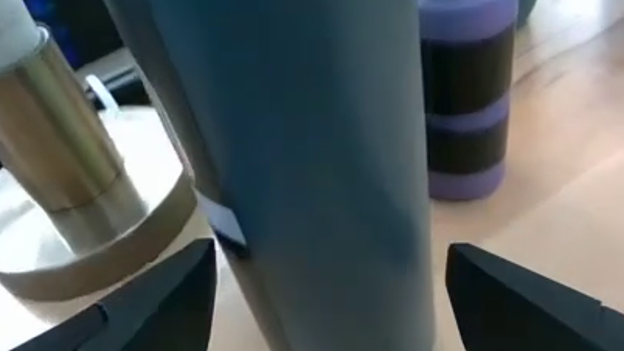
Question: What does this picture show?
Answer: A close-up of a tall grey-blue object between two dark gripper fingers, with a shiny metallic cylinder on a round base to the left and a striped object behind on a light surface.

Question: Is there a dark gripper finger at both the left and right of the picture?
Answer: Yes, one on each side.

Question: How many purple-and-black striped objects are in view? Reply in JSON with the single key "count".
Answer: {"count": 1}

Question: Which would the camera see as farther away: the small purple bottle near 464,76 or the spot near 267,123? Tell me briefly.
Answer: The farther one is the small purple bottle.

